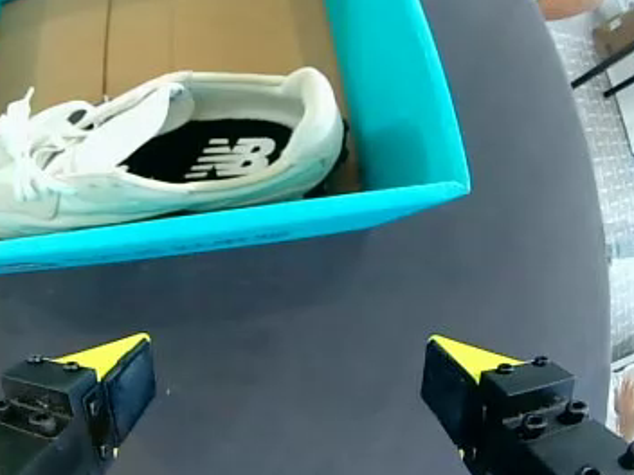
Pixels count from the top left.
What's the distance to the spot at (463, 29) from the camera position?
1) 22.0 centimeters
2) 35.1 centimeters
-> 2) 35.1 centimeters
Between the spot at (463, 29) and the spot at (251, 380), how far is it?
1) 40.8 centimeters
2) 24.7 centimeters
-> 1) 40.8 centimeters
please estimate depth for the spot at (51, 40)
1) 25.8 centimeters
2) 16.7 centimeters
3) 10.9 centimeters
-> 1) 25.8 centimeters
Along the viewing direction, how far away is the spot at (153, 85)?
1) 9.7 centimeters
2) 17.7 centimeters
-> 2) 17.7 centimeters
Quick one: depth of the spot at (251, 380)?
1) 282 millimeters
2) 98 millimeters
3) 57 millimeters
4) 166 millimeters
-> 1) 282 millimeters
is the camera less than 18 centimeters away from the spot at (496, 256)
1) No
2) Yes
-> 1) No
